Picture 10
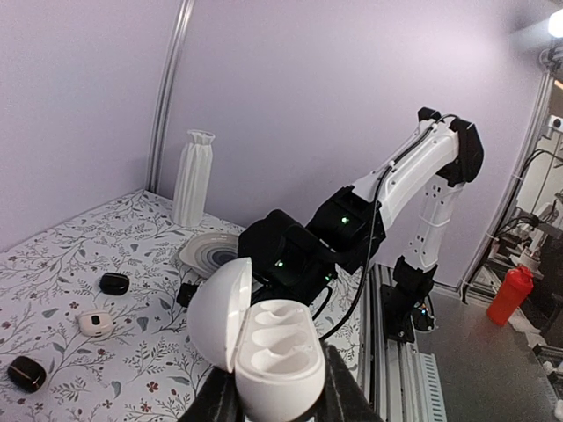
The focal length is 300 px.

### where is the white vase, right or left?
Left

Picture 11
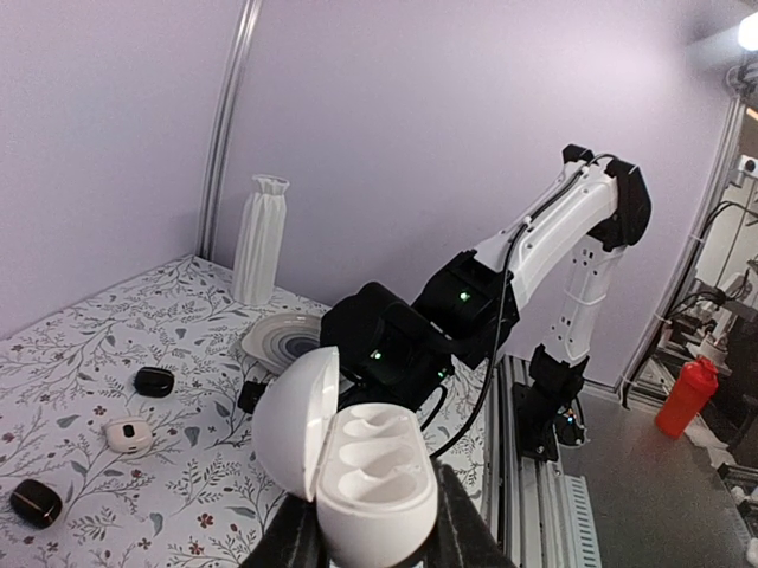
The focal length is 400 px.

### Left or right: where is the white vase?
Left

